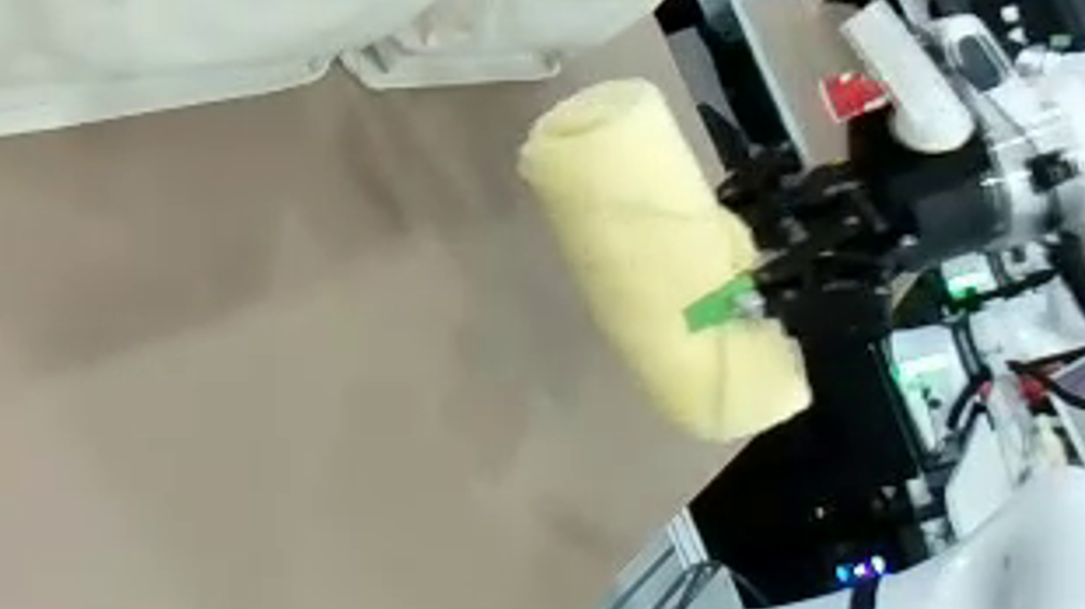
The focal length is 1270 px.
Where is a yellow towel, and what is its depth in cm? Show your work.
Location: (645, 239)
Opposite edges: (588, 304), (744, 224)
Size in the image = sqrt((744 - 588)**2 + (304 - 224)**2) = 175 px
Physical size ~ 9.0 cm
Distance = focal length * physical size / size in the image = 1270 * 9.0 / 175 = 65.3 cm
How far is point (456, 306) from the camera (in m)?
0.697
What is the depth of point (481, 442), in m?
0.670
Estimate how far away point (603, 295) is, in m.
0.634
